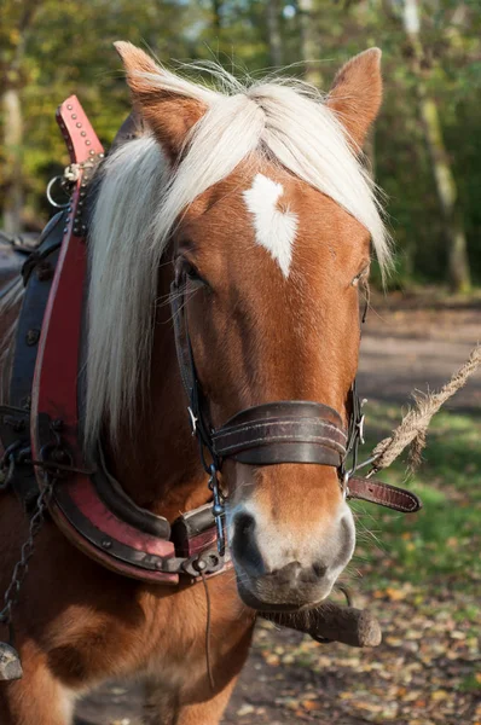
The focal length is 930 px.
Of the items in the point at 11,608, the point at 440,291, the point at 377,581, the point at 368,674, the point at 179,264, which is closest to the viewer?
the point at 179,264

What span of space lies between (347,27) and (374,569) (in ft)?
45.7

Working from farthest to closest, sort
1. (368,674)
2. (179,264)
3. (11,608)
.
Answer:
(368,674)
(11,608)
(179,264)

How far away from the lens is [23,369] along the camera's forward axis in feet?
8.40

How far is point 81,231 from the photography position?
2.56m

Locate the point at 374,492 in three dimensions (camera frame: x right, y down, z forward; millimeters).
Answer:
(365, 355, 2537)

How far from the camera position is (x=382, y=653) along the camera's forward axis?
14.6 feet

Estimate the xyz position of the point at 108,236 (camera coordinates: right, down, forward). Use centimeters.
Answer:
(-34, -32, 237)

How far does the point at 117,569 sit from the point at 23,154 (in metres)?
16.0

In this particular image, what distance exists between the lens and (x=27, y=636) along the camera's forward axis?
2.39 meters

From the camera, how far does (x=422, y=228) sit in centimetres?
2127

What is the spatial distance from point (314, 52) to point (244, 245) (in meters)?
17.7

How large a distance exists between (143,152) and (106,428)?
0.73 metres

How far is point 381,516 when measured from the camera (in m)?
6.45

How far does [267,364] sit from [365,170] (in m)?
0.67

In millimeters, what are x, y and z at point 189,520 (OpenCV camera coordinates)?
(-135, 414, 2441)

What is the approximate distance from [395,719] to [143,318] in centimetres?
234

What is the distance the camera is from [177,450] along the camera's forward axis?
7.69 ft

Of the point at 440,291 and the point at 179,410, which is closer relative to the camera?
the point at 179,410

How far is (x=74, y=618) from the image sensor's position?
7.70 ft

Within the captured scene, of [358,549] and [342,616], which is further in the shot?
[358,549]

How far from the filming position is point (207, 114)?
2178 millimetres
